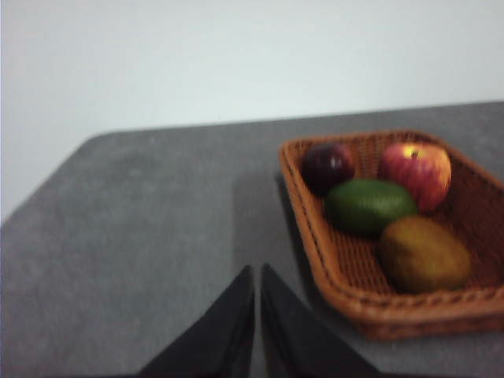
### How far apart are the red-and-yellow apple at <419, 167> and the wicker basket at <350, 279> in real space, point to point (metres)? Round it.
0.13 m or so.

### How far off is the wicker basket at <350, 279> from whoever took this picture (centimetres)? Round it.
Somewhere near 30 cm.

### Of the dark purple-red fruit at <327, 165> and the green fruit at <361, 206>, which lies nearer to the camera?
The green fruit.

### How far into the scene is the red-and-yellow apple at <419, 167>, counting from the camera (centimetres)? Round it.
34 cm, roughly.

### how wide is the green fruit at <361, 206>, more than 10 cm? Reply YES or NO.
NO

